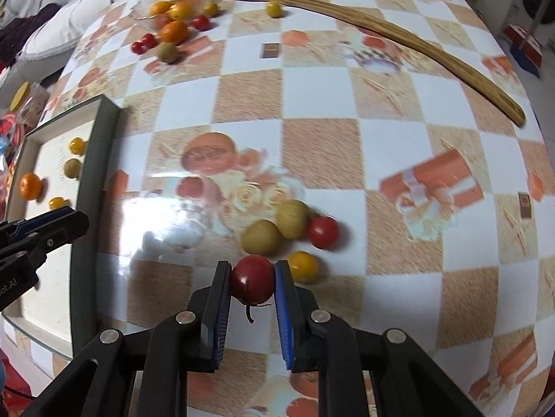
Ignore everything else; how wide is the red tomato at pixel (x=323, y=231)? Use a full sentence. In reality, the red tomato at pixel (x=323, y=231) is 22 mm wide.
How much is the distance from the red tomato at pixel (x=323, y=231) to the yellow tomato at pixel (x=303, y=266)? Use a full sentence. The Euclidean distance from the red tomato at pixel (x=323, y=231) to the yellow tomato at pixel (x=303, y=266) measures 26 mm.
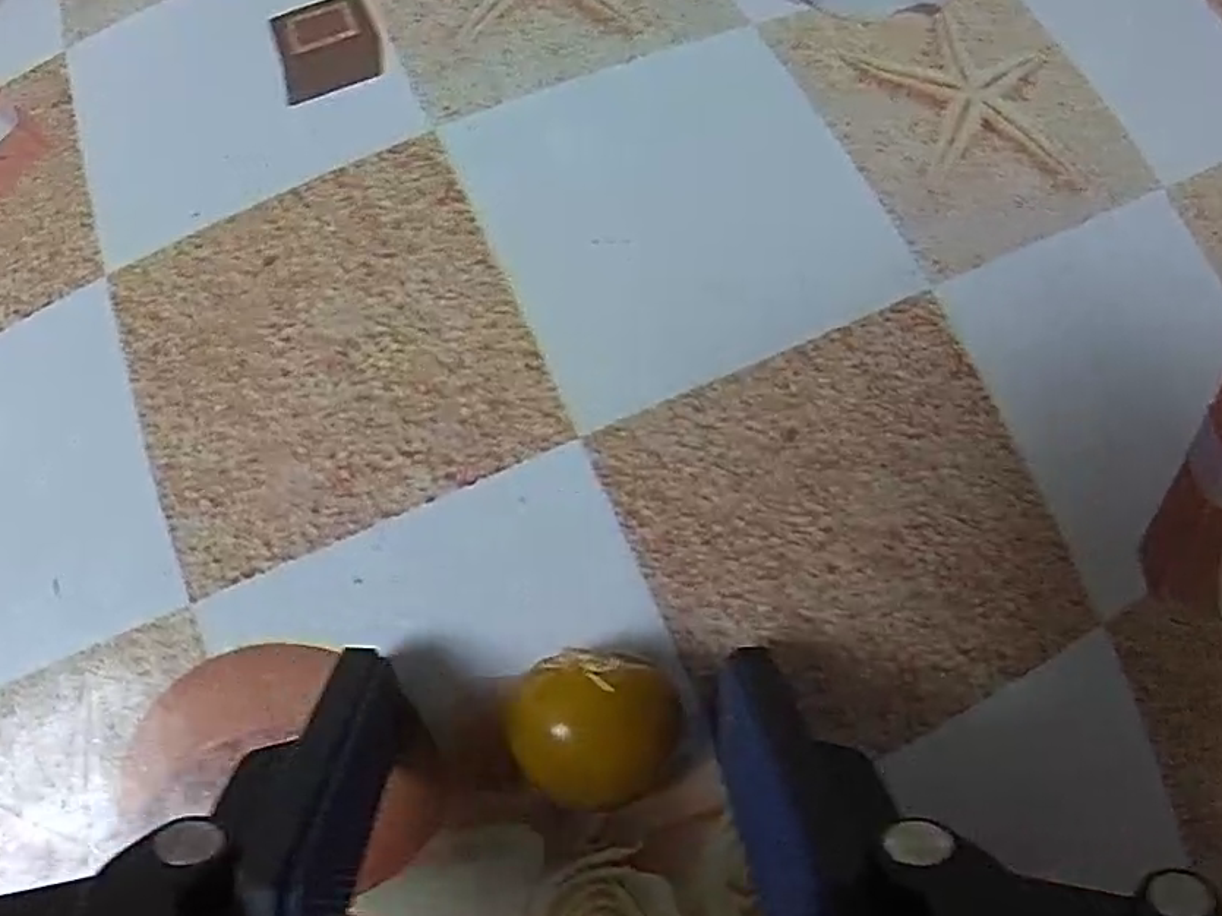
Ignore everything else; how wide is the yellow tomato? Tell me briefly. In reality, the yellow tomato is 23 mm wide.
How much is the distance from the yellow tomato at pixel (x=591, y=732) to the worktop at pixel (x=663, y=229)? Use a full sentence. The Euclidean distance from the yellow tomato to the worktop measures 83 mm.
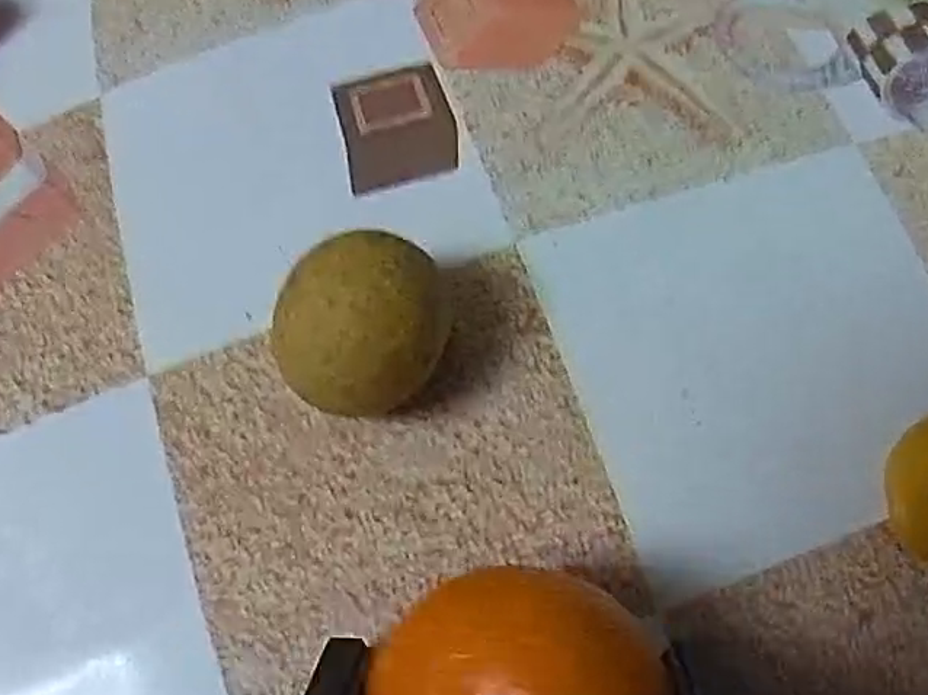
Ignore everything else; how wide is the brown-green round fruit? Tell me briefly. In reality, the brown-green round fruit is 25 mm wide.
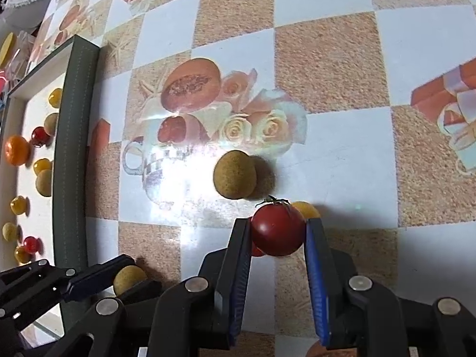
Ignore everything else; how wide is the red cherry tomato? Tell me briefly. In reality, the red cherry tomato is 21 mm wide.
